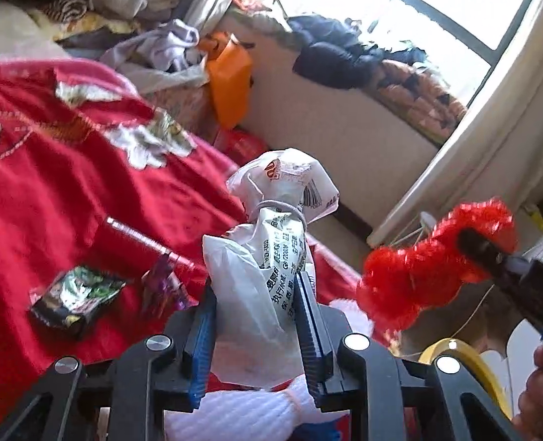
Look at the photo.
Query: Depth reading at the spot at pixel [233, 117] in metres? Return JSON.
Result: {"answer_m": 1.51}
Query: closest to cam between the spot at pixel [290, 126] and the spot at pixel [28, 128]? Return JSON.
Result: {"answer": "spot at pixel [28, 128]"}
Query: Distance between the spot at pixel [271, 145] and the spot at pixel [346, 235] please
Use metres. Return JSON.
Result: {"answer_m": 0.65}
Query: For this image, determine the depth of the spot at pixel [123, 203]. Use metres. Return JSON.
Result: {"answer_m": 0.29}
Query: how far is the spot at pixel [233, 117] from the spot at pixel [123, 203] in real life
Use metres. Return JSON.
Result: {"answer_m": 1.32}
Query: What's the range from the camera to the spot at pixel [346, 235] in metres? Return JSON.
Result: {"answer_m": 1.61}
